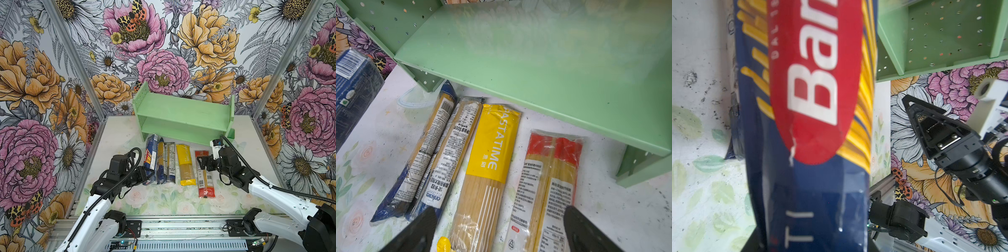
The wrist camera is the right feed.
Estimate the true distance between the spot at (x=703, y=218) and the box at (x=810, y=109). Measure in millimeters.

Straight line: 223 millimeters.

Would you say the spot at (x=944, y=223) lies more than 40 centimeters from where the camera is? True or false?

true

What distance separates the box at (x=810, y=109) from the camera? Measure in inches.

Depth: 1.8 inches.

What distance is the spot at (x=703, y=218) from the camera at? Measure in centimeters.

16.8 centimeters or so.

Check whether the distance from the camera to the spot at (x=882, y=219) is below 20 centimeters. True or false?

false

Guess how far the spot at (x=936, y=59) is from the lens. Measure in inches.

Somewhere near 16.2 inches.

